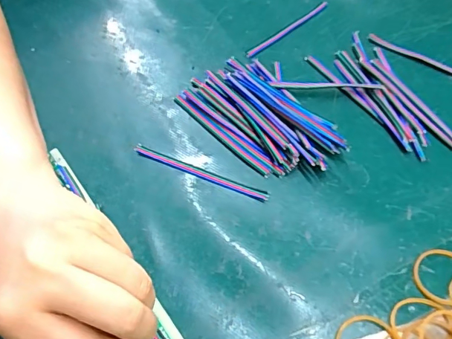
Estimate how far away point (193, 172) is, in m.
0.28
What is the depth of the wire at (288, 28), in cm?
35.7
